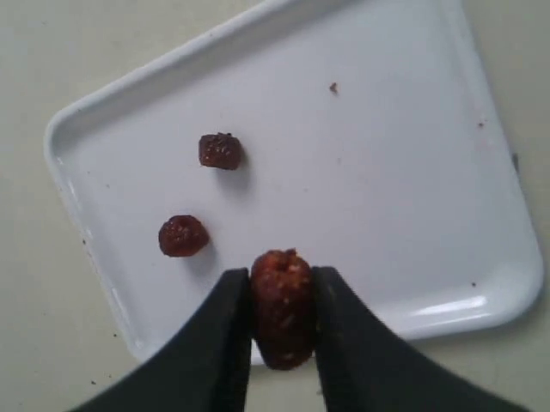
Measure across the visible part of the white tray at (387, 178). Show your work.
Real span ≈ 26.2 cm
Opposite edges: (89, 252), (500, 126)
Span in pixels = √((500 − 89)² + (252 − 126)²) = 430 px
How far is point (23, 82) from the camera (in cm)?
29.0
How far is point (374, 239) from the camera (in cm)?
23.4
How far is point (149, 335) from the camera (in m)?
0.297
